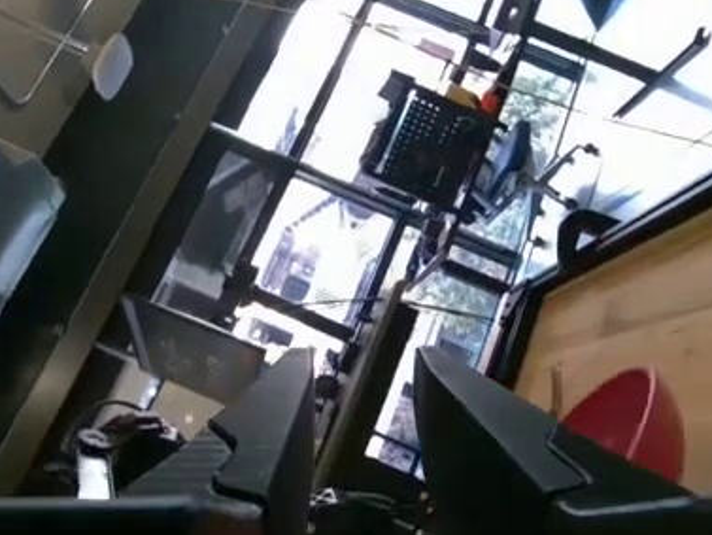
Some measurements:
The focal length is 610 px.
Measured from the camera, is the spot at (335, 367) farther than the spot at (133, 197)? True or false? Answer: false
how far away is the spot at (452, 490) from the camera in this shot Answer: approximately 0.3 feet
Distance of the spot at (346, 276) from the lens? Answer: approximately 12.8 feet
camera to the spot at (297, 218) distance pls Answer: approximately 13.0 feet
